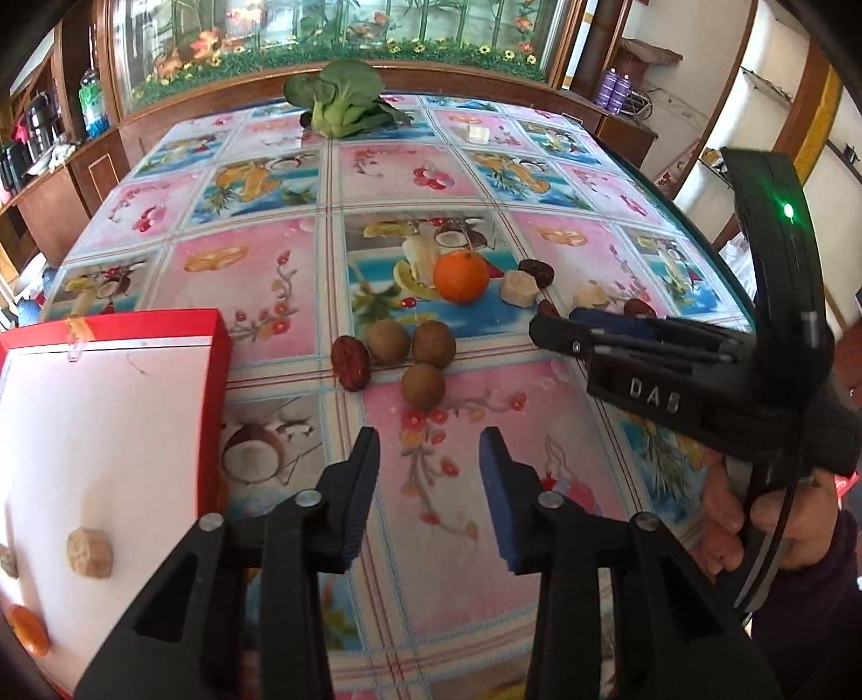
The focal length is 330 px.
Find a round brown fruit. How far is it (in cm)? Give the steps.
Pixel: (432, 338)
Edges: (413, 337), (456, 350)
Apparent span = sqrt((456 - 413)^2 + (350 - 337)^2) = 45 px
Real span ≈ 2.2 cm
Distance = focal length * real span / apparent span = 330 * 2.2 / 45 = 16.1 cm
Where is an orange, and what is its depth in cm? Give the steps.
Pixel: (462, 278)
Edges: (433, 277), (489, 277)
Apparent span = 489 - 433 = 56 px
Real span ≈ 3.3 cm
Distance = focal length * real span / apparent span = 330 * 3.3 / 56 = 19.4 cm
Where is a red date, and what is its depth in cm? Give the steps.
Pixel: (351, 363)
Edges: (345, 335), (357, 391)
Apparent span = sqrt((357 - 345)^2 + (391 - 335)^2) = 57 px
Real span ≈ 2.8 cm
Distance = focal length * real span / apparent span = 330 * 2.8 / 57 = 16.2 cm
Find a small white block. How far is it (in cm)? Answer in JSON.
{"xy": [519, 290], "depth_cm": 20.1}
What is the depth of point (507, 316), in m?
0.204
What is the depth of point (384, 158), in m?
0.304
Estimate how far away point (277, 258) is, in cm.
20.6
